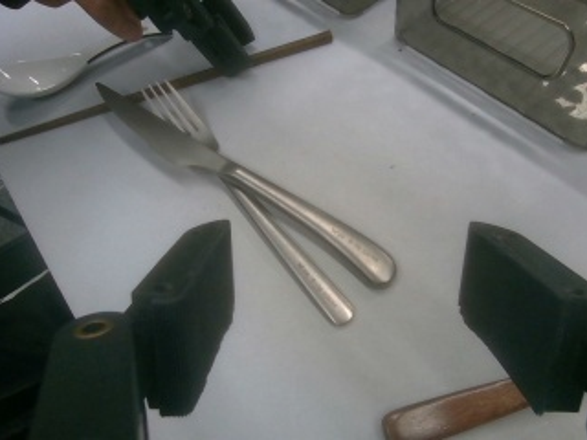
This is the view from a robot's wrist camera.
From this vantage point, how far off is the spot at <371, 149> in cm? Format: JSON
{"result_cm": 23.9}
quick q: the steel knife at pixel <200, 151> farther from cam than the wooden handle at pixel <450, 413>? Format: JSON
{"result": true}
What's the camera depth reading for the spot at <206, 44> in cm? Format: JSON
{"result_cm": 26.6}
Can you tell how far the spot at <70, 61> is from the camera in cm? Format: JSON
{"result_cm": 31.2}
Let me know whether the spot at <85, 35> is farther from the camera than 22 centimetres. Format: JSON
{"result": true}
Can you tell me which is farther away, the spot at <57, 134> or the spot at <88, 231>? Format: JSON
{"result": "spot at <57, 134>"}
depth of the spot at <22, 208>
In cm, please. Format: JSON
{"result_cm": 26.1}
